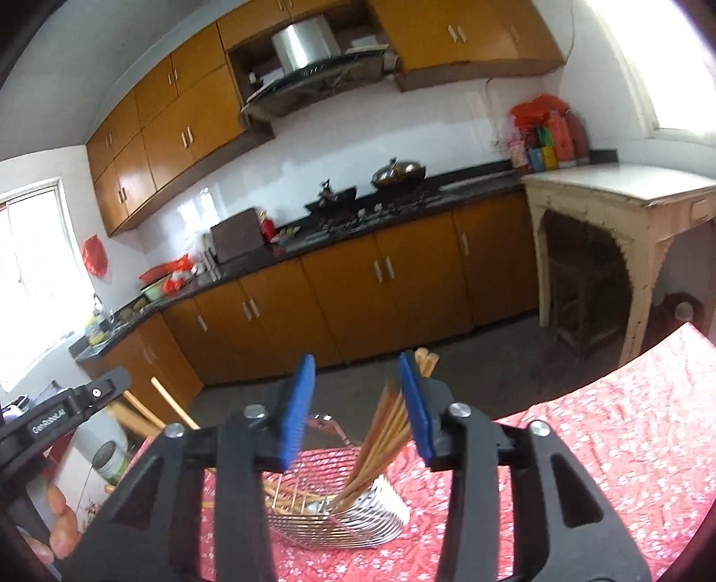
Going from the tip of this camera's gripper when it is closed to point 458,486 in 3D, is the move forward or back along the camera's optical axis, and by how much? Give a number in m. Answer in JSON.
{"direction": "back", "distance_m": 0.079}

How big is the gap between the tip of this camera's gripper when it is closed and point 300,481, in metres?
0.295

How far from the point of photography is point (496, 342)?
4.315 ft

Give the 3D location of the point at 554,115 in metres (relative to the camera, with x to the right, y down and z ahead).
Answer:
(1.156, -1.034, 1.039)

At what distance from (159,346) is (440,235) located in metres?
1.828

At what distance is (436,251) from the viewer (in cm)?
125.0

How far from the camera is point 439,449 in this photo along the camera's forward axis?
6.4 centimetres

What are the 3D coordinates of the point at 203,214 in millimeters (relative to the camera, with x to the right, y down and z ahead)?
(-1194, -603, 1848)

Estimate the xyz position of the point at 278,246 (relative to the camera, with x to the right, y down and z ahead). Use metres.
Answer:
(-0.462, -0.269, 1.564)

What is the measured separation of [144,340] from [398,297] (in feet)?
5.201

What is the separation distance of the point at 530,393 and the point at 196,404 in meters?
2.037

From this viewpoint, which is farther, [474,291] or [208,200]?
[208,200]

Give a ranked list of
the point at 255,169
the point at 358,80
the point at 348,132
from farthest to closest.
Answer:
the point at 255,169
the point at 348,132
the point at 358,80

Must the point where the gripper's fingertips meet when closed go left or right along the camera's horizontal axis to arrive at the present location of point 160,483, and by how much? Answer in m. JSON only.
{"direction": "left", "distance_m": 0.051}

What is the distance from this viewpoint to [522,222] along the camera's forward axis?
1.138 metres

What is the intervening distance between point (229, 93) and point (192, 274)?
1.385m

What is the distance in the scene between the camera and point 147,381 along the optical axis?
1.276m

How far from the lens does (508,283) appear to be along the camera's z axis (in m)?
1.278

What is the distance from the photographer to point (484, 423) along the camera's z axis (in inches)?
2.70

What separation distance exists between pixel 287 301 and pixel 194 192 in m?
1.279

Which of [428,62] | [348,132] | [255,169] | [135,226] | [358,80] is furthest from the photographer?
[135,226]

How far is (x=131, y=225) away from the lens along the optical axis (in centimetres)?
175.3

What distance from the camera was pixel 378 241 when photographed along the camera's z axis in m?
1.253

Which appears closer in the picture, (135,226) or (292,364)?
(292,364)

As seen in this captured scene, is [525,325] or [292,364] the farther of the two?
[292,364]

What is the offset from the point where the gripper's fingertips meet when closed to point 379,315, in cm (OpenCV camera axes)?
(11.5, 8.3, 127.8)

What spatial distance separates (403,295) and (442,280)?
0.674 ft
